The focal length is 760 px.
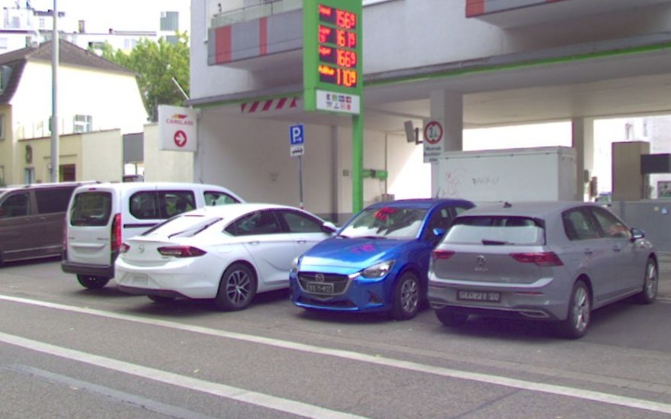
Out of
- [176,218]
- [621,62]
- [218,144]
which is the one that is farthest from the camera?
[218,144]

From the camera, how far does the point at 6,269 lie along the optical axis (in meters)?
18.4

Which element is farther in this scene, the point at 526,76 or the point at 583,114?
the point at 583,114

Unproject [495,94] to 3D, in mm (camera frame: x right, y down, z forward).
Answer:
(3802, -2673, 18115)

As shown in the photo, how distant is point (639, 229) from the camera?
388 inches

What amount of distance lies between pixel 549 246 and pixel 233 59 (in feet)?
39.1

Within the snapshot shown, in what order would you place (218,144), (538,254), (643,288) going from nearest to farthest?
(538,254)
(643,288)
(218,144)

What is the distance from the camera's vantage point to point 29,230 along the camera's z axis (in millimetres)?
18097

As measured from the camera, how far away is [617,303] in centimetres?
952

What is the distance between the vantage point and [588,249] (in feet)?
28.2

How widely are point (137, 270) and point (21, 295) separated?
417 cm

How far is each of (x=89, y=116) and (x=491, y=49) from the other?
42195 millimetres

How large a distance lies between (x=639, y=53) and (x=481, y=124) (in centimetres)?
1125

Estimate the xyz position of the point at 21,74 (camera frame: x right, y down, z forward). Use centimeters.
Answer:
(-2014, -846, 4845)

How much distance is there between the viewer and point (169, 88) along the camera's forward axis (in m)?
59.1

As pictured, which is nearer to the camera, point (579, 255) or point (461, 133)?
point (579, 255)

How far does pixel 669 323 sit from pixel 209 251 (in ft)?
19.2

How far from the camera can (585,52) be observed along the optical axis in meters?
13.7

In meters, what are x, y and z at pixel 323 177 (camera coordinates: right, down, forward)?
(-0.41, -1.05, 25.57)

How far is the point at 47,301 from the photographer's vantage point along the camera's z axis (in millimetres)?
12463

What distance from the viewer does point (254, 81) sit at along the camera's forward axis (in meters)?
20.0

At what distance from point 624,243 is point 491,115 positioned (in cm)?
1322

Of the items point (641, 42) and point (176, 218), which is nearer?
point (176, 218)
